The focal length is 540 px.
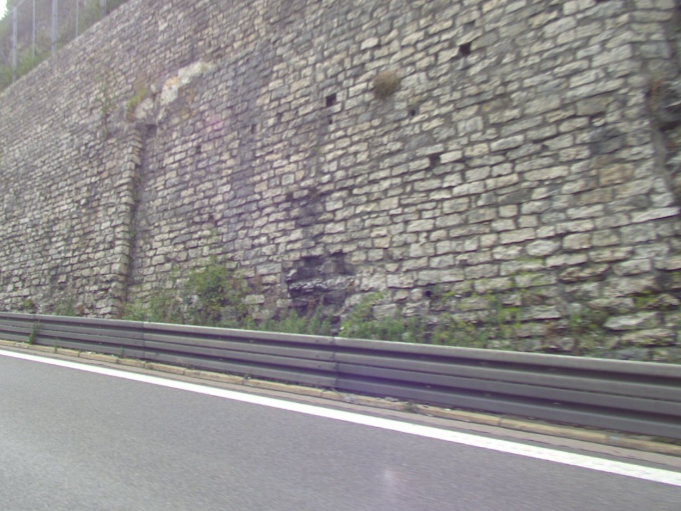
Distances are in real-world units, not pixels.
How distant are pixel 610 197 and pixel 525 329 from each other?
1.73m

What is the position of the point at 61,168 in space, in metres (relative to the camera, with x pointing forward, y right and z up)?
(13.18, -7.19, 2.19)

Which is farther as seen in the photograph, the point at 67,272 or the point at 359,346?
the point at 67,272

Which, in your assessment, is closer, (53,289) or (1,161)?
(53,289)

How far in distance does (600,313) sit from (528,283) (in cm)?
80

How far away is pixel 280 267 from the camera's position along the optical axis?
893 centimetres

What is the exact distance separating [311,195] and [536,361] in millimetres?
4553

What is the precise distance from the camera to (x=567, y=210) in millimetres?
6811

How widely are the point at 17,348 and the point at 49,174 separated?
15.6 ft

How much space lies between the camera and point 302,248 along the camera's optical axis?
344 inches

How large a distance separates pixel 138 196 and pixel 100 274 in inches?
73.0

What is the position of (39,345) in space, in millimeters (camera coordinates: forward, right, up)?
(11091, -6598, -1924)

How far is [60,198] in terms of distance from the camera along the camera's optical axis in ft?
42.6

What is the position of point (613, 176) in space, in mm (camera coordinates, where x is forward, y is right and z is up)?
(6656, 3019, 858)

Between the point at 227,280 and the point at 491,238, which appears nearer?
the point at 491,238

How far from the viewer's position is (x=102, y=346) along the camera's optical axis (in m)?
9.72

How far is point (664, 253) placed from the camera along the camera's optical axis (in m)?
6.19

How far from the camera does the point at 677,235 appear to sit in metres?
6.18

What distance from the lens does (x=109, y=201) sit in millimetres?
11651

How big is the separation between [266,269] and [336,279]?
4.65 feet

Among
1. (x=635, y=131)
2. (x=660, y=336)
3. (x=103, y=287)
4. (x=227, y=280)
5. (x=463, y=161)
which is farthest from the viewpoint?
(x=103, y=287)

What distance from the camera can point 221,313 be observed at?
9.36m

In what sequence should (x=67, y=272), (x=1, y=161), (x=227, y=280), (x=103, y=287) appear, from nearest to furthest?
(x=227, y=280), (x=103, y=287), (x=67, y=272), (x=1, y=161)
